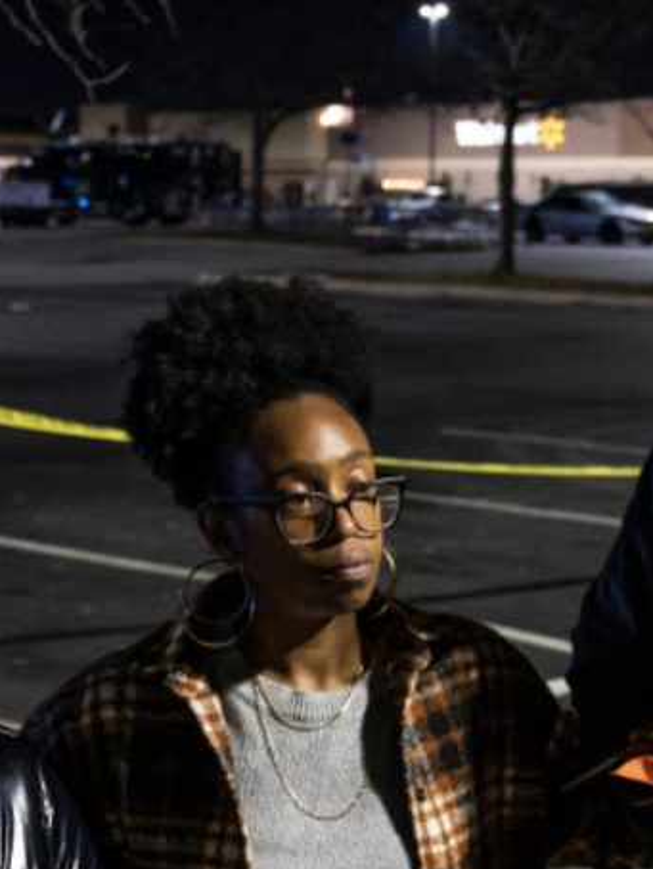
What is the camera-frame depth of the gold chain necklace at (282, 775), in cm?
257.4
